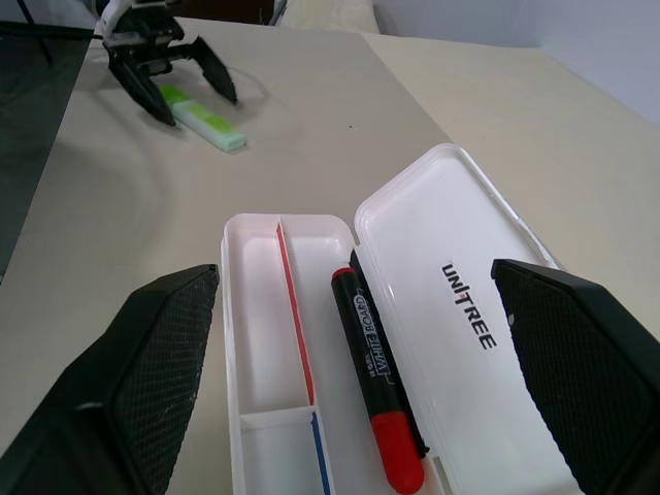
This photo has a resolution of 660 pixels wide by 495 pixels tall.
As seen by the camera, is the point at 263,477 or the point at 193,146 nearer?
the point at 263,477

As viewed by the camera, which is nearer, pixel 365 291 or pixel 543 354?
pixel 543 354

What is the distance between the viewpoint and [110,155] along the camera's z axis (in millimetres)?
321

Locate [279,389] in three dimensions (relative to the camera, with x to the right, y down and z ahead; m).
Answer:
(-0.023, 0.074, 0.212)

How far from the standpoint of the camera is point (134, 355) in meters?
0.06

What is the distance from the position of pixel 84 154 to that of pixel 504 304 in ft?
1.08

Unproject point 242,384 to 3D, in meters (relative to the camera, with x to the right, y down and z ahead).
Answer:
(-0.042, 0.071, 0.210)

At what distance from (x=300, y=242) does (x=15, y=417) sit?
0.18 metres

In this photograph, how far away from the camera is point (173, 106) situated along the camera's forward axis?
1.194 ft

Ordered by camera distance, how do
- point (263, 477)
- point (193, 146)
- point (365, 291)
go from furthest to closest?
point (193, 146)
point (365, 291)
point (263, 477)

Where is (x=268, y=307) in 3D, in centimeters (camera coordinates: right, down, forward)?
(-3.4, 3.7, 24.8)

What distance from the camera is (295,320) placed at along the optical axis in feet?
0.79

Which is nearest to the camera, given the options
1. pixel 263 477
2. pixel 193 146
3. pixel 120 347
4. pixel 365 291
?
pixel 120 347

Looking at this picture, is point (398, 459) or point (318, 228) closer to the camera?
point (398, 459)

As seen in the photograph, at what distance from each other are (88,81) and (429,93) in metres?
0.40

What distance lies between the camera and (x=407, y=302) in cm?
23.6

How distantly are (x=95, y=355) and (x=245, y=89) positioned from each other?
0.43m

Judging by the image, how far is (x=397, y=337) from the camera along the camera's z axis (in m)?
0.23

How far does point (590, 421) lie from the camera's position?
65 mm

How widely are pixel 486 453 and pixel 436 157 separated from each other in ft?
0.53

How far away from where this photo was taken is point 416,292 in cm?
23.4

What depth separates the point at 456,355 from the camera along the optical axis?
204 mm
